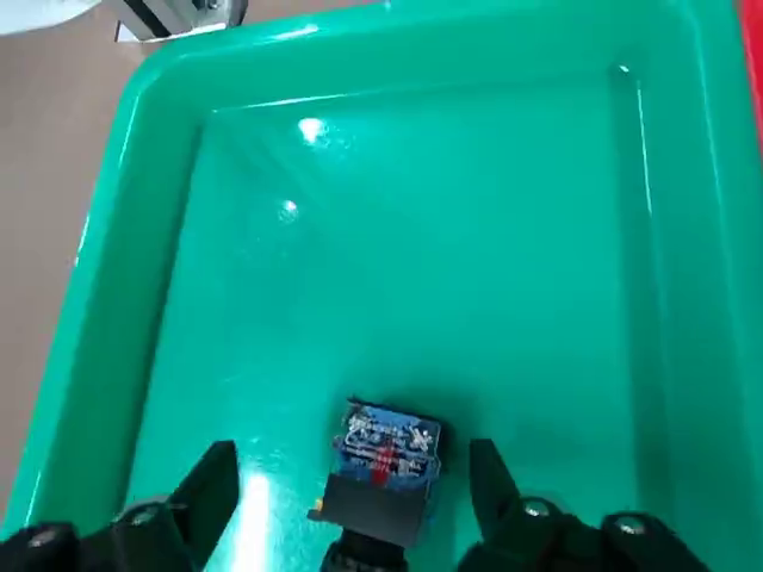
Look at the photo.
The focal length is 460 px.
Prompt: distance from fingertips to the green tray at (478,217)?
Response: 10.4 cm

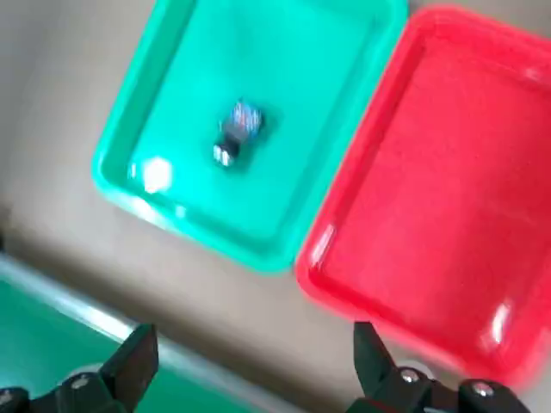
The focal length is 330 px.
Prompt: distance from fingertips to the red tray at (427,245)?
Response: 27.3 cm

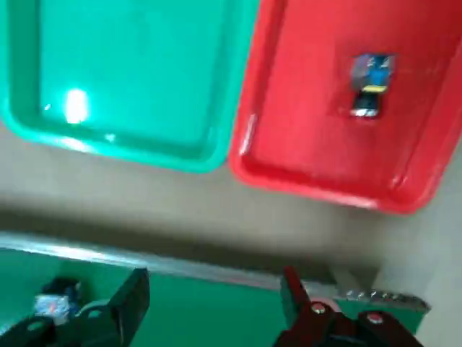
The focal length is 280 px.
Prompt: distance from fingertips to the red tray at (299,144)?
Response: 23.6 cm

